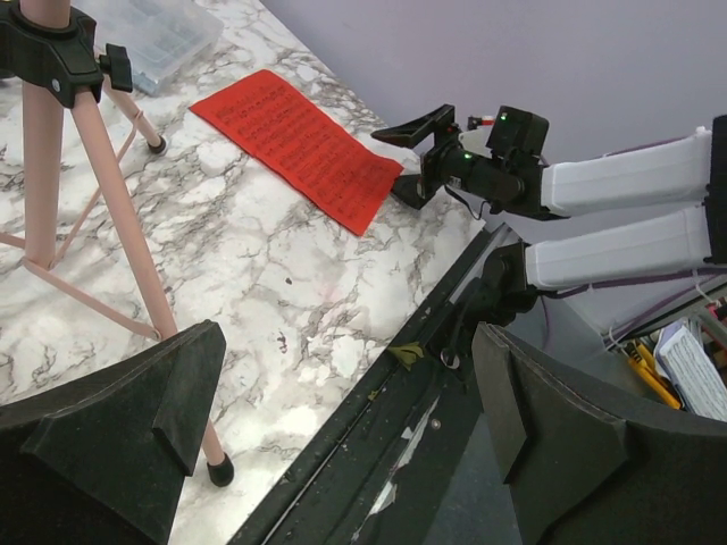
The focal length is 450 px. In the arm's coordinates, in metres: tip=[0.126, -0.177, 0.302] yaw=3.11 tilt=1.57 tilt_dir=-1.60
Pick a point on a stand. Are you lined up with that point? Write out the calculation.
Stand: at (47, 34)
Spot straight below the gripper: (173, 510)
Offset right in the picture ≈ -0.147 m
Offset up in the picture ≈ 0.140 m
Picture right, in the arm's axes = (cos(yaw), sin(yaw)) = (cos(3.11), sin(3.11)) = (-1.000, 0.032)
Picture up, in the arm's axes = (-sin(yaw), cos(yaw)) = (-0.032, -1.000)
Move = offset right * picture right + offset up * picture up = -0.147 * (-1.000, 0.032) + 0.140 * (-0.032, -1.000) = (0.143, -0.145) m
New position = tip + move = (0.126, -0.177) + (0.143, -0.145) = (0.269, -0.322) m
Distance to move = sqrt(0.143^2 + (-0.145)^2) = 0.204 m
Lined up (within 0.02 m)? 0.204 >= 0.02, so no
